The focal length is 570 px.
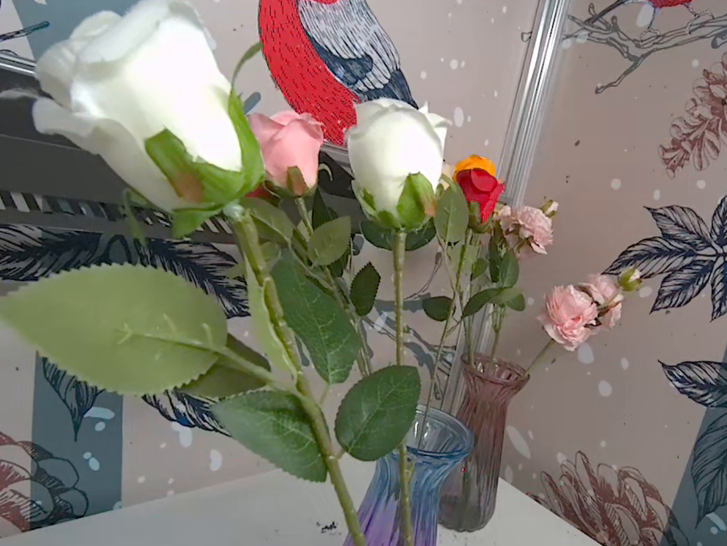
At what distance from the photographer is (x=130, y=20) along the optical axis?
7.01 inches

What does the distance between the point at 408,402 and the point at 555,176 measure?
30.20 inches

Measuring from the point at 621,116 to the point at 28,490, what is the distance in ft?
2.868

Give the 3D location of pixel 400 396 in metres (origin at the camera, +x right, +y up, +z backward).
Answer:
(0.018, -0.052, -0.252)

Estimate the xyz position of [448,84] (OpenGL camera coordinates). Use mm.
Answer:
(134, 260, -877)

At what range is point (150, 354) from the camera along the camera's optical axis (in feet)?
0.611

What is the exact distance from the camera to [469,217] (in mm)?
603

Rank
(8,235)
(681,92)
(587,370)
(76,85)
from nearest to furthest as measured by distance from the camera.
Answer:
1. (76,85)
2. (8,235)
3. (681,92)
4. (587,370)

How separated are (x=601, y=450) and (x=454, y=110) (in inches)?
21.60

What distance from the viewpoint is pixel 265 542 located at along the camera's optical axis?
67.6cm

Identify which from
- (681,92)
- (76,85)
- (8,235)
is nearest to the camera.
(76,85)

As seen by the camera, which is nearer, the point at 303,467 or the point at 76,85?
the point at 76,85

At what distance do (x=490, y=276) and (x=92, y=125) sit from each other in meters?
0.683

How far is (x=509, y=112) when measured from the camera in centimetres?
96.7

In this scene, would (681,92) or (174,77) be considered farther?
(681,92)

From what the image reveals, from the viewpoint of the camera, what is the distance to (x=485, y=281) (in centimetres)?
81.3

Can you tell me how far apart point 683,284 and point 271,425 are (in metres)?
0.723

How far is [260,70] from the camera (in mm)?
707

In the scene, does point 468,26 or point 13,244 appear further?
point 468,26

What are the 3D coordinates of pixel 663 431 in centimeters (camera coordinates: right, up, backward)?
(44.1, -21.7, -76.0)

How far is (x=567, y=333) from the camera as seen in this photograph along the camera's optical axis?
0.658 metres

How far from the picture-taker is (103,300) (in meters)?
0.179

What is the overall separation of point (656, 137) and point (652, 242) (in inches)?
5.55
